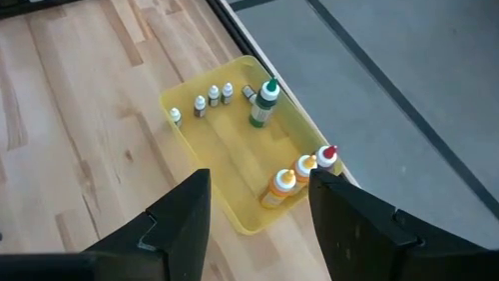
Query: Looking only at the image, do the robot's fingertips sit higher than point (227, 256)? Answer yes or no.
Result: yes
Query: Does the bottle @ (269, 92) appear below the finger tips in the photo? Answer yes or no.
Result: no
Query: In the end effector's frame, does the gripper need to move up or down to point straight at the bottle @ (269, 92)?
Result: down
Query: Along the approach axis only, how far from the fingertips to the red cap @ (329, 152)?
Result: 31.7 centimetres
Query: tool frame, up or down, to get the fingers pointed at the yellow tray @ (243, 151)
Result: down
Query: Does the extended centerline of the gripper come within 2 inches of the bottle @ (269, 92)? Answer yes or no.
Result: no
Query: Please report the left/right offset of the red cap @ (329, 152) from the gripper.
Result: right 12.1 centimetres
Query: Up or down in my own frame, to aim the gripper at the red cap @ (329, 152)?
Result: down
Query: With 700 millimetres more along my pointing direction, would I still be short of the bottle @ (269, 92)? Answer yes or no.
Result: no
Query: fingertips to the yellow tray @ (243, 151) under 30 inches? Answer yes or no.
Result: yes
